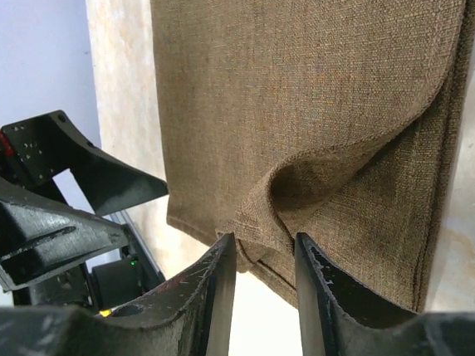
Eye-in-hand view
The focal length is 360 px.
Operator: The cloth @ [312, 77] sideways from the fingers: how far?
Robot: right: 2.2 cm
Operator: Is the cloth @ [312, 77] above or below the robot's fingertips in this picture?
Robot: above
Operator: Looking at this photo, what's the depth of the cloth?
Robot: 16.8 cm
